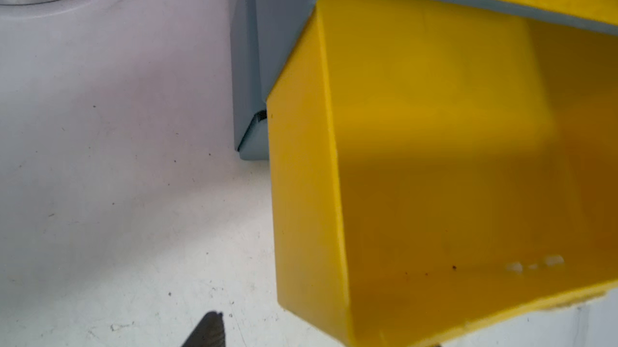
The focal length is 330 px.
required lateral move for the yellow drawer seen at (494, 173):
Right
forward distance from the gripper tips along the tool axis to the yellow drawer seen at (494, 173):
7.7 centimetres
